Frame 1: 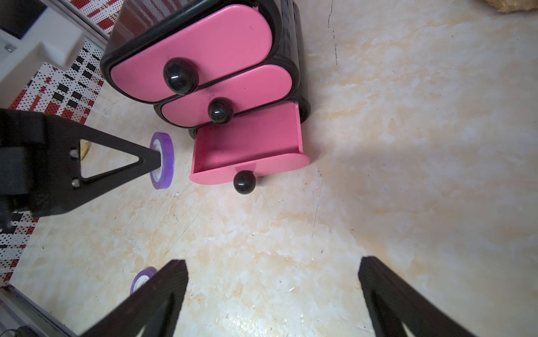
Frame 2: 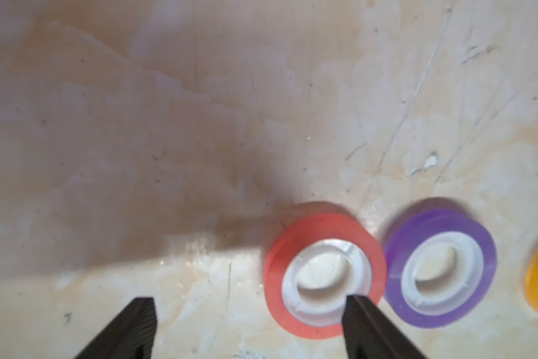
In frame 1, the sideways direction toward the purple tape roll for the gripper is left.
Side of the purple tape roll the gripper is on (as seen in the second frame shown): left
